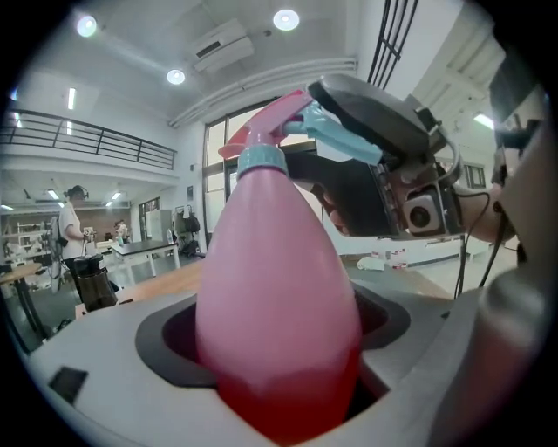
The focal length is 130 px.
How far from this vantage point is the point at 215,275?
4.7 centimetres

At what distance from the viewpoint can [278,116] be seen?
8.7 cm

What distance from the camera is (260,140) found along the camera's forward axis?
0.077m

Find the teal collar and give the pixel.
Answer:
(260, 160)

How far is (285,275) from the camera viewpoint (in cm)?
4.4

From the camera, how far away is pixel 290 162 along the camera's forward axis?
0.326ft

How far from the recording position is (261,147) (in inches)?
2.75

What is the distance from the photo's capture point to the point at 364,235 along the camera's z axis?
10.6 centimetres

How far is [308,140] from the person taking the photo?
2.504 metres
